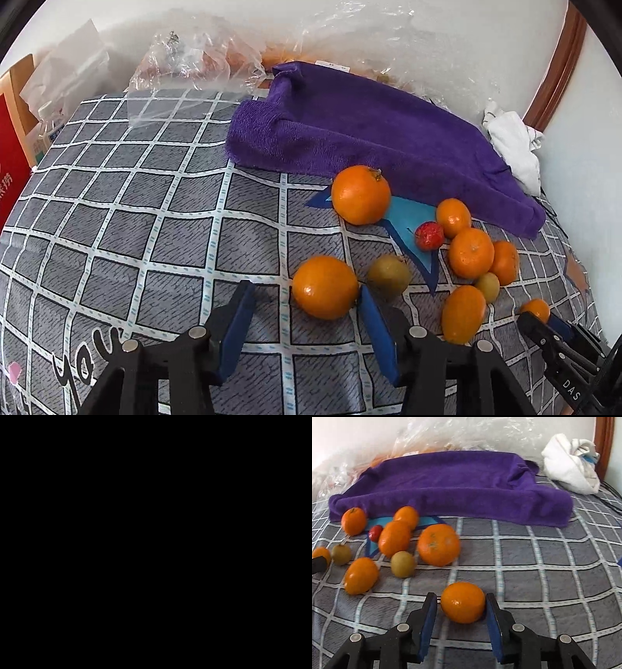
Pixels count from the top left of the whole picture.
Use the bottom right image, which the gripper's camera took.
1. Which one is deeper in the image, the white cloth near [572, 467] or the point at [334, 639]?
I think the white cloth near [572, 467].
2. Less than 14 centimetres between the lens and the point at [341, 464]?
Nope.
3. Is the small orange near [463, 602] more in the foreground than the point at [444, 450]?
Yep.
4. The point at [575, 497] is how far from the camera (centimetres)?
I'd estimate 24.5 centimetres.
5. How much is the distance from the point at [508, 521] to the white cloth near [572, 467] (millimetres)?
It comes to 193 millimetres.
